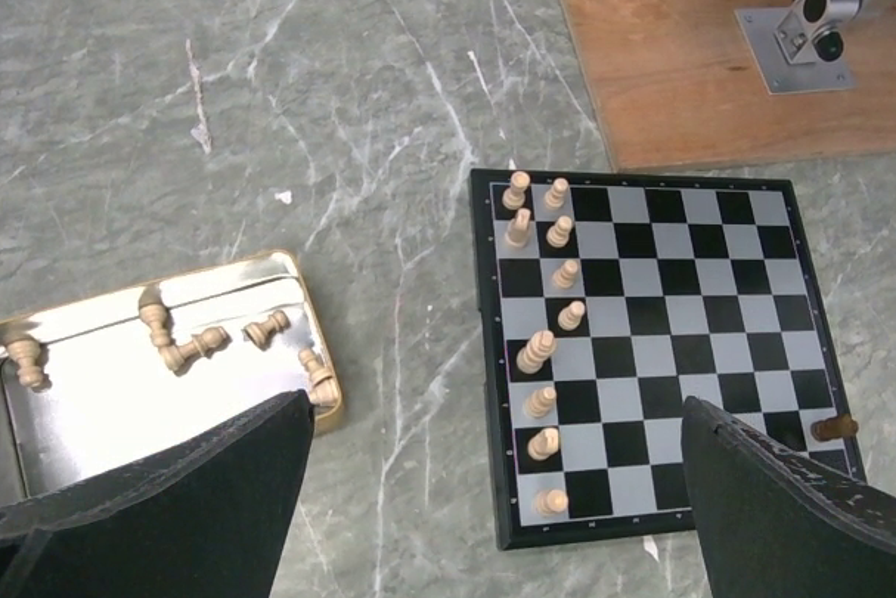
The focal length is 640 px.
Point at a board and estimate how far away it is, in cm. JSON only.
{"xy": [703, 327], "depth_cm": 49.1}
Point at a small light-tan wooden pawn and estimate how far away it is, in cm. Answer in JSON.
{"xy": [207, 341], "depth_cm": 41.6}
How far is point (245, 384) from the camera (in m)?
0.422
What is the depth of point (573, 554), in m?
0.433
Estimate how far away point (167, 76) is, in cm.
48.4
